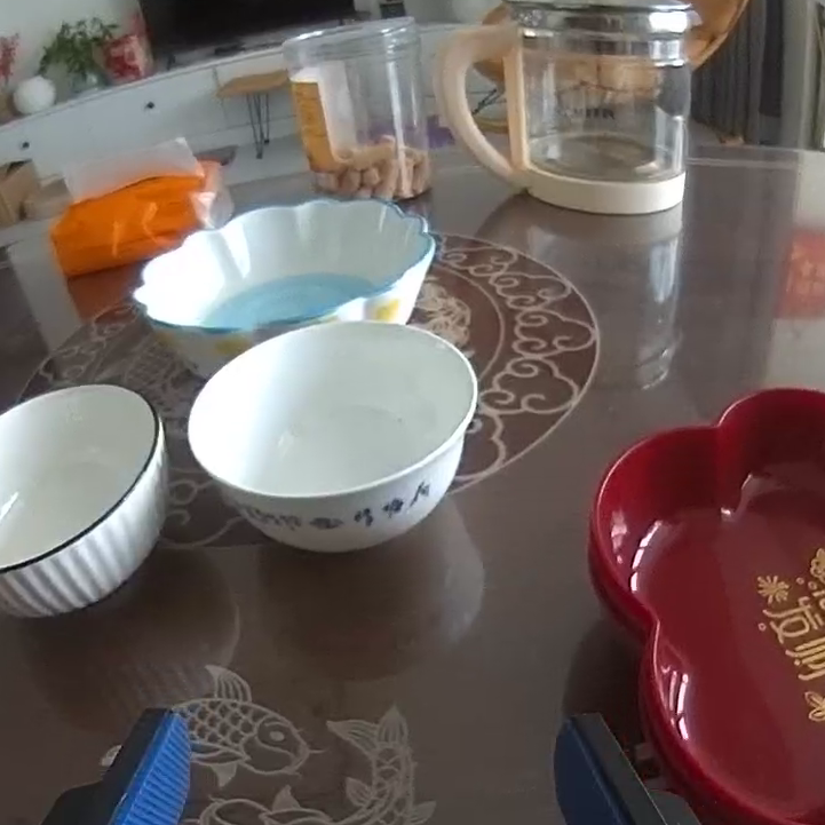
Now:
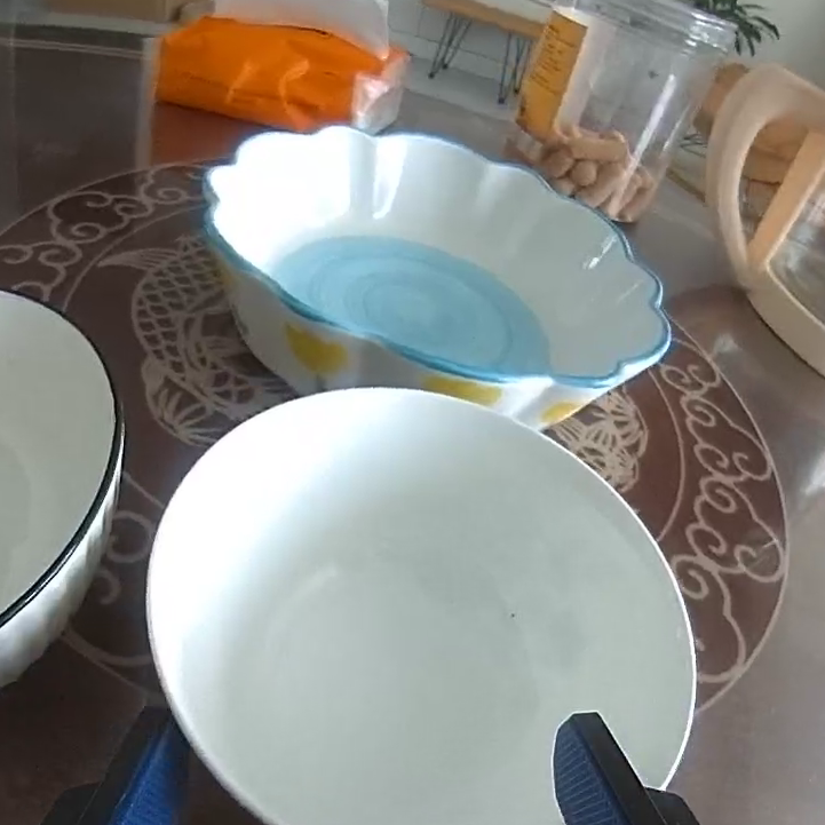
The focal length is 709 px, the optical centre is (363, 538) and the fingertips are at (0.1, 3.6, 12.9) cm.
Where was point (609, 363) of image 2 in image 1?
[400, 272]
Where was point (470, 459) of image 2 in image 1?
[334, 351]
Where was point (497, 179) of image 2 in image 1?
[304, 215]
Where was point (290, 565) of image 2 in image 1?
[267, 443]
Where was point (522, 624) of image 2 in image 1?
[405, 421]
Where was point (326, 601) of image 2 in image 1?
[295, 453]
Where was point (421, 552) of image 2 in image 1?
[332, 409]
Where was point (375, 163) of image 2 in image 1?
[228, 245]
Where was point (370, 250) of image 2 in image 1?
[251, 295]
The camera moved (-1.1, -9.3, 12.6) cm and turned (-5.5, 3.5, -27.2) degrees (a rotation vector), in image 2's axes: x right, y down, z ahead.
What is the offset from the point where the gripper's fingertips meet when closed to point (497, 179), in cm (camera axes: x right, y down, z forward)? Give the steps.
Match in image 1: (304, 215)
Lens distortion: large, but it mostly cancels out here
Without the rotation = (304, 215) rotated by (5.5, -3.5, 27.2) degrees = (437, 130)
Parallax in x = 437 - 497 = -60 px
Pixels from centre = 437 - 363 = 74 px
Depth = (focal length · move right - pixels from centre · move ahead) / parallax = (709 · (-1.1) - 74 · 12.6) / (-60) = (-779.9 - 932.4) / (-60) = -1712.3 / (-60) = 28.5 cm
Right of the camera ≈ 6.0 cm
Down from the camera ≈ -16.1 cm
From the fingertips = (right, down, depth) - fingertips = (6.0, -16.1, 28.5) - (0.1, 3.6, 12.9) = (5.9, -19.7, 15.6) cm
Is that point where the fingertips would close? no
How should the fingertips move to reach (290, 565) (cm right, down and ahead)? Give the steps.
Match in image 1: (267, 443)
Lens distortion: small
Without the rotation = (267, 443) rotated by (5.5, -3.5, 27.2) degrees = (294, 329)
Parallax in y = 329 - 565 = -236 px
Pixels from centre = 329 - 538 = -209 px
Depth = (focal length · move down - pixels from centre · move ahead) / parallax = (709 · (-9.3) - (-209) · 12.6) / (-236) = (-6593.7 - (-2633.4)) / (-236) = -3960.3 / (-236) = 16.8 cm
Right of the camera = (x - centre x) · depth / focal length = (290 - 363) · 16.8 / 709 = -1.7 cm
Down from the camera = (y - centre y) · depth / focal length = (565 - 538) · 16.8 / 709 = 0.6 cm
From the fingertips = (right, down, depth) - fingertips = (-1.7, 0.6, 16.8) - (0.1, 3.6, 12.9) = (-1.8, -3.0, 3.9) cm
Is that point where the fingertips would close? no
